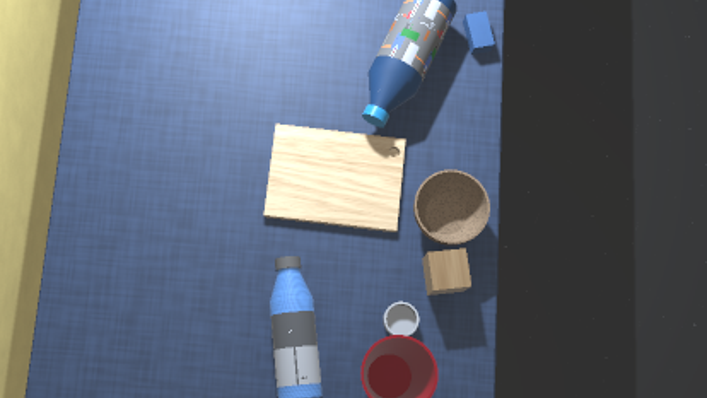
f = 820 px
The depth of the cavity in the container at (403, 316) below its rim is 1.2 cm.
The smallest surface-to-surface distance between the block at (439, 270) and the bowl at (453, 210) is 0.6 cm.
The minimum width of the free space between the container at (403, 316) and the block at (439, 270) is 2.4 cm.
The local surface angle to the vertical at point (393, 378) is 90°.
